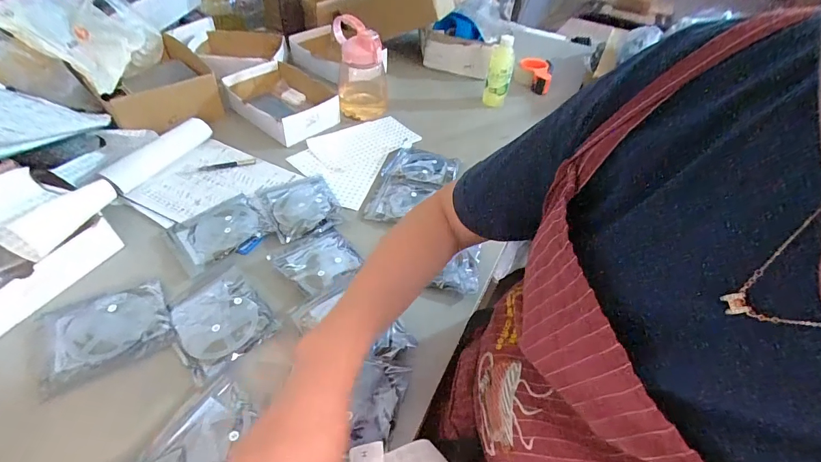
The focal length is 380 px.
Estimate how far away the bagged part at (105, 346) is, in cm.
51.9
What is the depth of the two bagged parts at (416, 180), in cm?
76.0
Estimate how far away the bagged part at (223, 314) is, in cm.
53.3
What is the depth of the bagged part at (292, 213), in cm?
70.6
